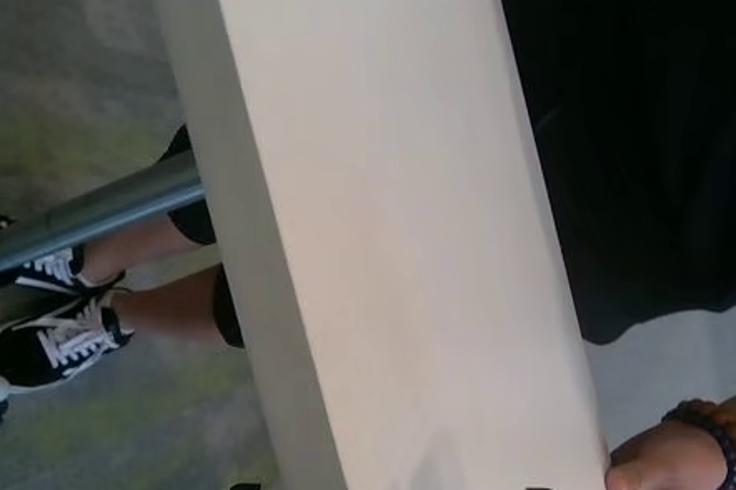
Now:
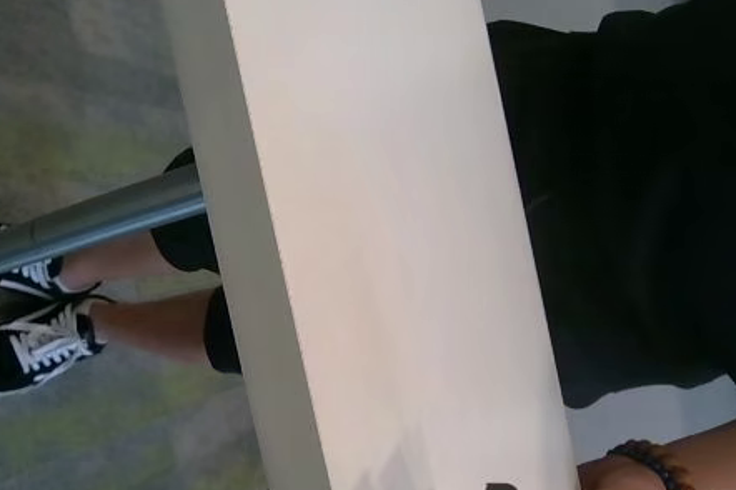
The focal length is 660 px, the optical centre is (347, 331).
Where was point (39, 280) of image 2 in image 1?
[62, 278]
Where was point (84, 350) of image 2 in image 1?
[110, 343]
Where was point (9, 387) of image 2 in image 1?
[39, 382]
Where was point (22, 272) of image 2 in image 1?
[45, 270]
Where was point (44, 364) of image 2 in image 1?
[71, 358]
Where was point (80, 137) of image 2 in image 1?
[99, 132]
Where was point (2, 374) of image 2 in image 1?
[31, 369]
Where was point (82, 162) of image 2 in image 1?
[102, 157]
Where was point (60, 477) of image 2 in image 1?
[93, 469]
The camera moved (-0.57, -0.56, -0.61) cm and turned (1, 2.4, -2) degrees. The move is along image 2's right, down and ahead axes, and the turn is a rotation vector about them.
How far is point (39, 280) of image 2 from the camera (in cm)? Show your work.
Match in image 1: (62, 278)
Lens distortion: small
Corrected for the turn = (62, 278) rotated by (-1, -2.4, 2) degrees = (31, 278)
Parallax in x = 31 - 39 = -8 px, too small to triangulate
Depth by eye ≈ 94.7 cm
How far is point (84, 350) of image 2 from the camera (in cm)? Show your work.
Match in image 1: (110, 343)
Lens distortion: small
Corrected for the turn = (110, 343) rotated by (-1, -2.4, 2) degrees = (78, 346)
Parallax in x = 78 - 84 = -6 px, too small to triangulate
Depth by eye ≈ 98.6 cm
